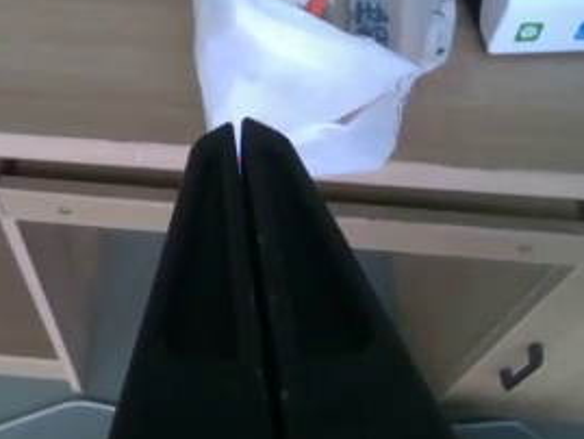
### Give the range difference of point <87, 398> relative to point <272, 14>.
73.8 centimetres

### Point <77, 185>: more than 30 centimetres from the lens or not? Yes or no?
yes

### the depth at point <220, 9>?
40.2 centimetres

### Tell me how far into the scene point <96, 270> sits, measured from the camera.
115.5 centimetres

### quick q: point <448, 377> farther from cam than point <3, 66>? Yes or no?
yes

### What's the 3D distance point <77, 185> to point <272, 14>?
26.8 centimetres

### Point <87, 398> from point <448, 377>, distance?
54.9 centimetres

